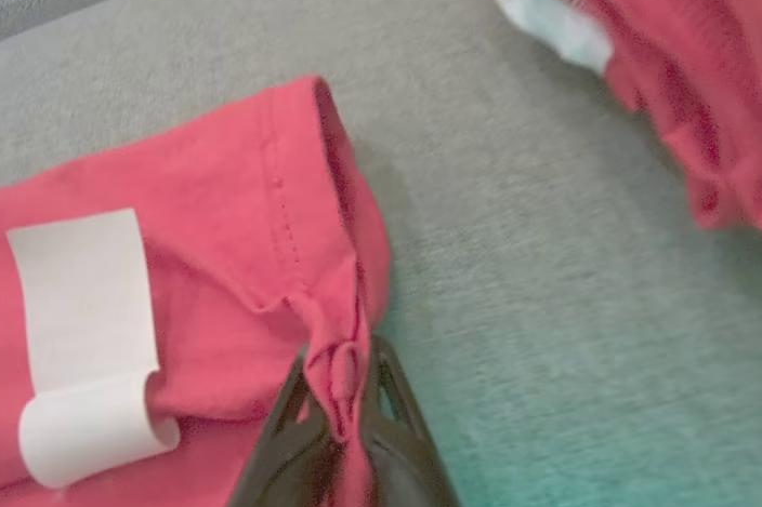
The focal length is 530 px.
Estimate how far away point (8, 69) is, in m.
0.222
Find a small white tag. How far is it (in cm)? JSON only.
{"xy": [90, 429], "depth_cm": 9.7}
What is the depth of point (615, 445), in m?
0.094
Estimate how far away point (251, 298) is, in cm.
10.9
